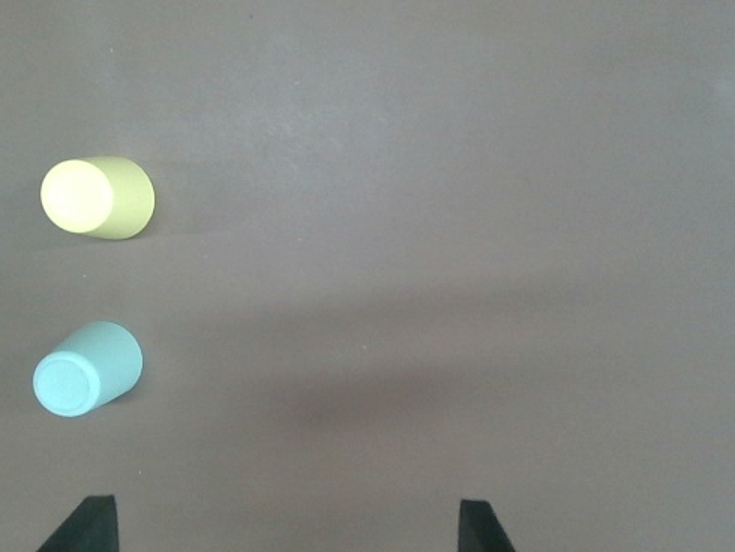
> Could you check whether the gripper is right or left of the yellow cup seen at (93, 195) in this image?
Right.
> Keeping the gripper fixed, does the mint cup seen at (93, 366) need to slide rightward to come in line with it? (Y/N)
Y.
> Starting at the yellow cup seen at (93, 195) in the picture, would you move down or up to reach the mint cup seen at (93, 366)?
Down.
